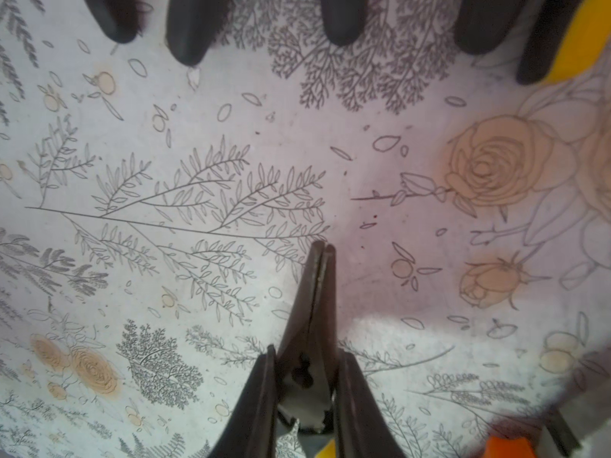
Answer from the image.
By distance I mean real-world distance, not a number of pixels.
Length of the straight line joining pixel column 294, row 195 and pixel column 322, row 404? The distance from pixel column 294, row 195 to pixel column 322, row 404 is 2.7 inches.
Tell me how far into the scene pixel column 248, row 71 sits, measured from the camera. The range from the camera to pixel column 248, row 71 is 3.6 inches.
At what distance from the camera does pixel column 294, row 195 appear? The scene depth at pixel column 294, row 195 is 4.1 inches.
